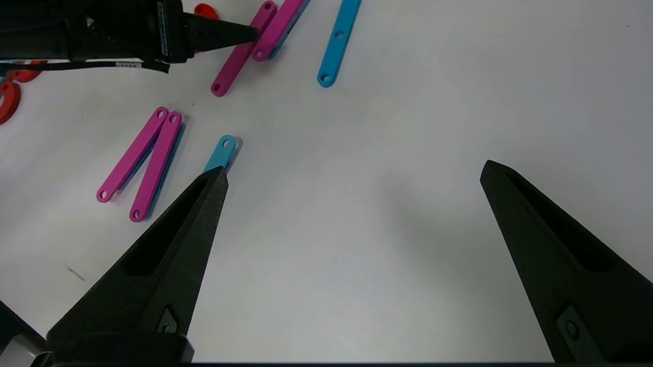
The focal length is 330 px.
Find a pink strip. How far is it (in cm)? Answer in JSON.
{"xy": [146, 136], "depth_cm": 37.7}
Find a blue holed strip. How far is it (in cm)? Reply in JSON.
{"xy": [327, 75], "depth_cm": 34.0}
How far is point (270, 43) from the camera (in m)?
0.361
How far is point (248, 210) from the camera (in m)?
0.330
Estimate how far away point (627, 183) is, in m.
0.250
